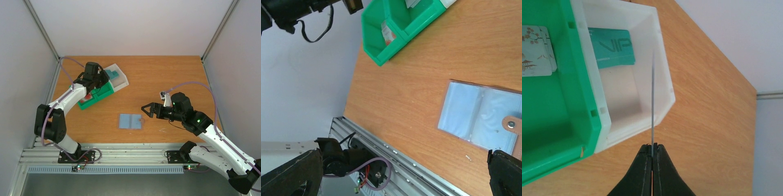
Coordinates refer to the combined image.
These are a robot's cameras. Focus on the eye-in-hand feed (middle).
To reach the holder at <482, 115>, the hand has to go right.
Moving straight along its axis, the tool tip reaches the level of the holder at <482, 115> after 18.5 centimetres.
